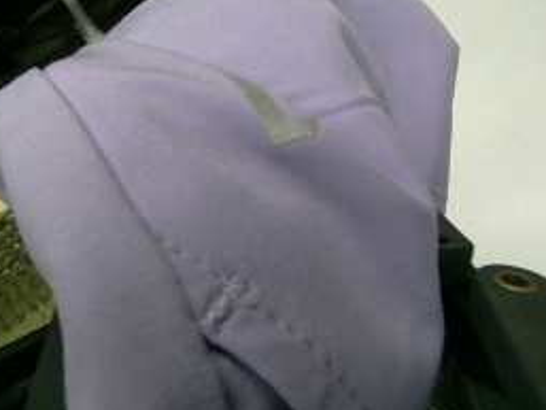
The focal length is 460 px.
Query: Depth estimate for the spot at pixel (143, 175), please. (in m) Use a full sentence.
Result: The spot at pixel (143, 175) is at a depth of 0.064 m.
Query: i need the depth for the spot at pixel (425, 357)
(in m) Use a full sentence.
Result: The camera sees the spot at pixel (425, 357) at a depth of 0.073 m.
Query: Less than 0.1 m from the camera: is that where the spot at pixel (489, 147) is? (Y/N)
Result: N
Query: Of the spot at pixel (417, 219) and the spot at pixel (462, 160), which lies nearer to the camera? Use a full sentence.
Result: When the spot at pixel (417, 219) and the spot at pixel (462, 160) are compared by distance to the camera, the closer is the spot at pixel (417, 219).
